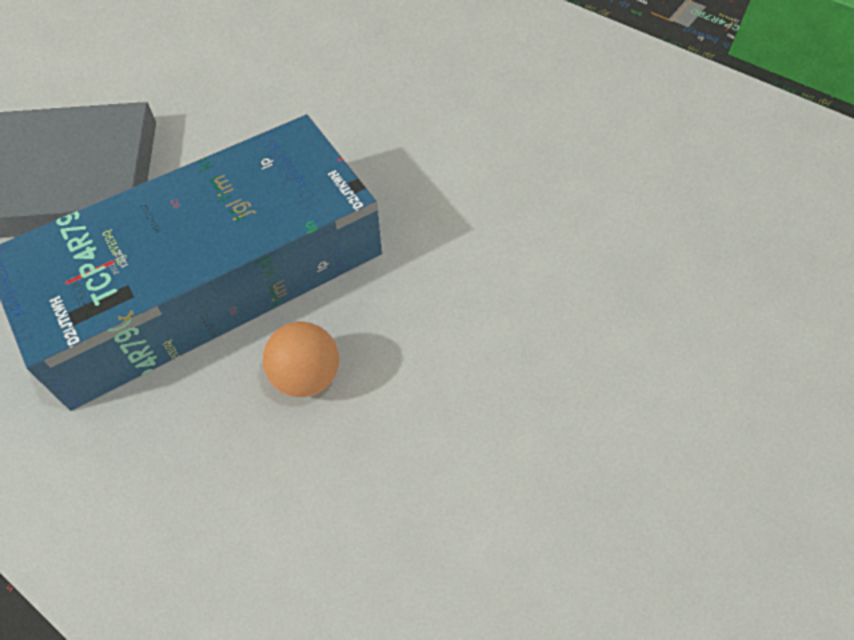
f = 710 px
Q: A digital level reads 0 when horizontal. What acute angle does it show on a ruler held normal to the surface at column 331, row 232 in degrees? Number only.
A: 0
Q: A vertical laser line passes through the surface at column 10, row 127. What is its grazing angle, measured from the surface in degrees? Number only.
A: 90
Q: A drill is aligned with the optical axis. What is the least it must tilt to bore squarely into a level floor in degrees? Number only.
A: 32
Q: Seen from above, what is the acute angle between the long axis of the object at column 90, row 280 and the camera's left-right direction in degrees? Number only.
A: 33
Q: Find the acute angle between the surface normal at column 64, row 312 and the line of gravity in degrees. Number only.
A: 0
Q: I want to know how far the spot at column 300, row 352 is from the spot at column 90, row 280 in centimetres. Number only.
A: 12.5
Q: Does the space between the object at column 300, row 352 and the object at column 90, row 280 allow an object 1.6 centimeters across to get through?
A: Yes
